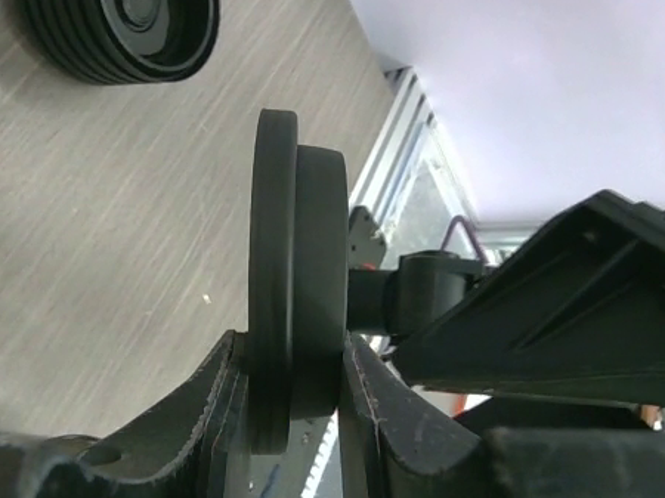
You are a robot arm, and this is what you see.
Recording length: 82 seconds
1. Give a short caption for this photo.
A black gripper pinches a dark, rounded object above a wood-grain surface.
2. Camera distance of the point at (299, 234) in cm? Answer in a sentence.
From the lens, the point at (299, 234) is about 12.3 centimeters away.
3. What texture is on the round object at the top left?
It has ridges running around its outer side.
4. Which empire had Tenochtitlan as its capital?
Tenochtitlan was the capital of the Aztec Empire.
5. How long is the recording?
82 seconds
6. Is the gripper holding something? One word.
Yes
